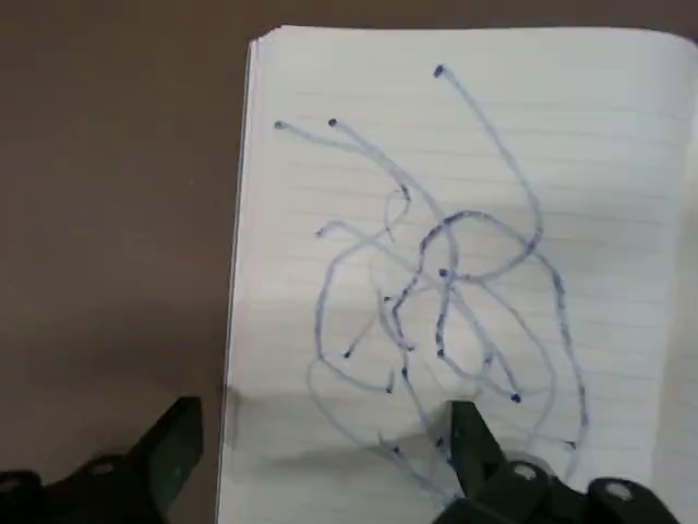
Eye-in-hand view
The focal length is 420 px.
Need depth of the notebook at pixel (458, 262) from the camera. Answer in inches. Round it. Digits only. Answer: 5
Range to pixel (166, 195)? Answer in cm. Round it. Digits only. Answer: 16
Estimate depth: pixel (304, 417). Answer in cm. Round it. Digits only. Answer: 15
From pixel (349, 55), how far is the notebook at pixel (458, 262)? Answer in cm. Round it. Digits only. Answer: 8
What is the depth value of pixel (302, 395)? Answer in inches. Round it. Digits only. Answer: 6
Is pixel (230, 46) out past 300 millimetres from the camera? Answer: no
